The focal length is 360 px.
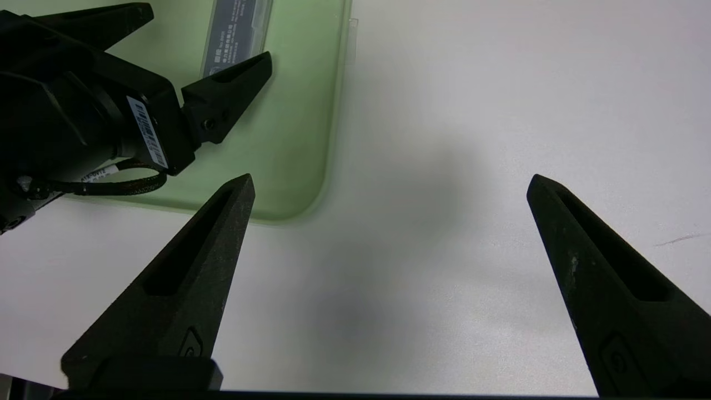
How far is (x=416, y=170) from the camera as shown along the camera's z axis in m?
0.224

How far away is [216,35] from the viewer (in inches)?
9.30

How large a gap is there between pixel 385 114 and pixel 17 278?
1.010ft

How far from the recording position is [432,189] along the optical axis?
0.221m

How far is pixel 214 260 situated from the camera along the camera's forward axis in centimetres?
8.7

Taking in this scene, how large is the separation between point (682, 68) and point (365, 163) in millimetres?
186

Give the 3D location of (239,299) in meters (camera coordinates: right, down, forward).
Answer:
(-0.080, 0.065, 0.242)

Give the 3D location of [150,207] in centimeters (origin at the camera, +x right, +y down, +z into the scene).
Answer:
(-14.8, 0.4, 25.5)

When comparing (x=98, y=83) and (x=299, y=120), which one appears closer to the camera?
(x=98, y=83)

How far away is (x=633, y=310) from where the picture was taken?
0.067 m

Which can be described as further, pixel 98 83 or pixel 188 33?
pixel 188 33

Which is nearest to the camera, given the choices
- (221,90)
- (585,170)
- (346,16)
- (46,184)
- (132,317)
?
(132,317)

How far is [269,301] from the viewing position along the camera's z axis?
0.779 feet

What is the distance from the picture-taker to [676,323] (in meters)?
0.065

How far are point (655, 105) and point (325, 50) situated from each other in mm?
198

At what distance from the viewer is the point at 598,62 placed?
0.681 ft

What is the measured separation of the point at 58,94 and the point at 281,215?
0.128 metres

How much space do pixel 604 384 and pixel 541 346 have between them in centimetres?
14.6

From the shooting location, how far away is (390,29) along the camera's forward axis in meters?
0.232

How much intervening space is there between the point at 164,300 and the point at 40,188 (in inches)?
4.84

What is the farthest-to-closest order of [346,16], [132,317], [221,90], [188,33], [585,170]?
[188,33] → [346,16] → [585,170] → [221,90] → [132,317]

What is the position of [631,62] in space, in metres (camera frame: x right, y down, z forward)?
(0.156, -0.080, 0.204)

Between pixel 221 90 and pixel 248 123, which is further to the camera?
pixel 248 123
